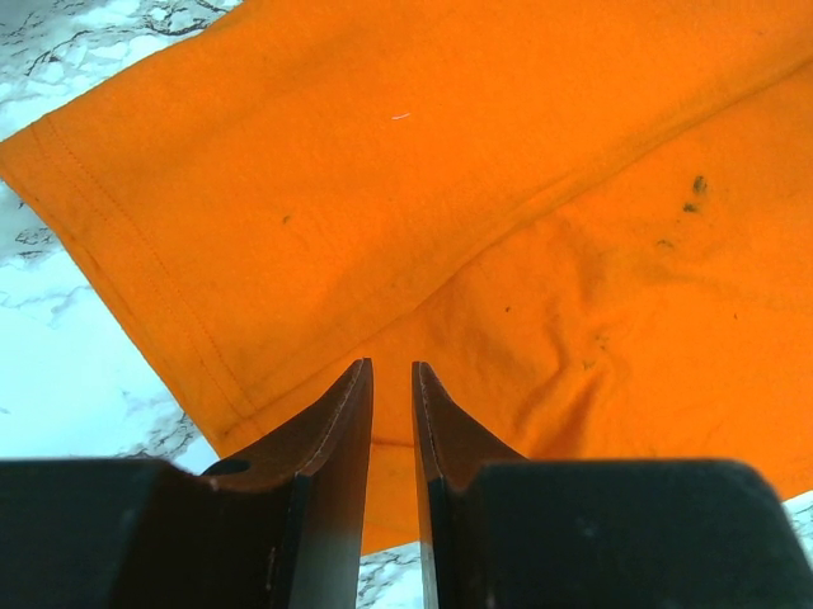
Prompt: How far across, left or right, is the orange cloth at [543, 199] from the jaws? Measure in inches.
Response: right: 2.3 inches

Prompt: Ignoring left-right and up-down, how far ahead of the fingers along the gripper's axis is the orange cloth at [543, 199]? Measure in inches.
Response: 3.1 inches

